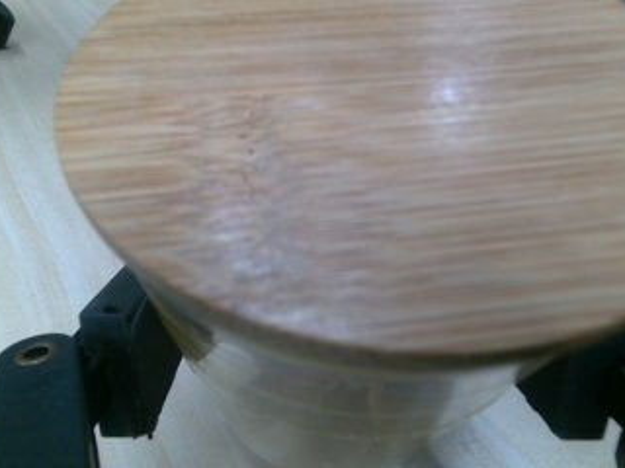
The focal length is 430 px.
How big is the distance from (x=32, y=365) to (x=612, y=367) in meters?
0.086

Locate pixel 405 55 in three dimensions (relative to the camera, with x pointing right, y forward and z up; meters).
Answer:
(0.012, 0.055, 0.023)

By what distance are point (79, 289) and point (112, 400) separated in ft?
0.286

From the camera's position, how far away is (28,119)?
0.636 feet

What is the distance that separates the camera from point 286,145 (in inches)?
1.85

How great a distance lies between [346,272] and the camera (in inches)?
1.58

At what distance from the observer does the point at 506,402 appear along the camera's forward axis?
0.123 metres

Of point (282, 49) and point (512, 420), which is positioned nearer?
point (282, 49)

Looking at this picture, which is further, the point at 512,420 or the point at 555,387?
the point at 512,420

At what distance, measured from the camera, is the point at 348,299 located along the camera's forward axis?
0.039m

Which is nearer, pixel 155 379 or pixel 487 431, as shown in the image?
pixel 155 379

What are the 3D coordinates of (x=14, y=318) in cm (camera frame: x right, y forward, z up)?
(-9.8, 13.4, -2.8)

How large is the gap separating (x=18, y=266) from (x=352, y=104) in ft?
0.488

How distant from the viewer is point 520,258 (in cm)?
4.1

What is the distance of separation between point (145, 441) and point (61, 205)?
0.100m

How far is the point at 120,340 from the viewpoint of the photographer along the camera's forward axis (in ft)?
0.217

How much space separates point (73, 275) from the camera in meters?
0.145

